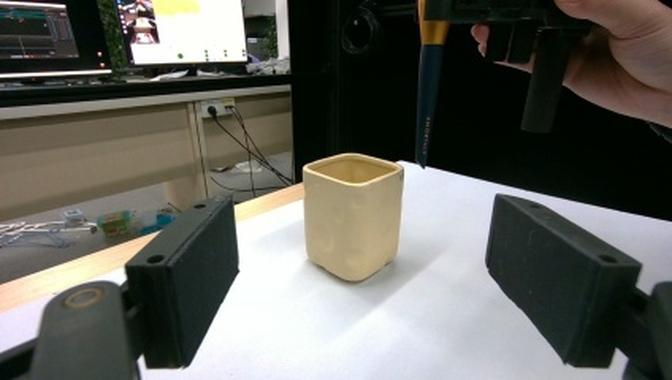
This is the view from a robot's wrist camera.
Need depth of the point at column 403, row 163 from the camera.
Around 723 millimeters
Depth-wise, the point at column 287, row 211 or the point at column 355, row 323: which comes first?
The point at column 355, row 323
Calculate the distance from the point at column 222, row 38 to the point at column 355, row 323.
Around 1748 millimeters
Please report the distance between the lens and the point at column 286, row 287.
Around 339 millimeters
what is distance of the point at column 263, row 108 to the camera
Around 1698 millimeters
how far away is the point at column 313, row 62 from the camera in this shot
Around 1363 millimeters
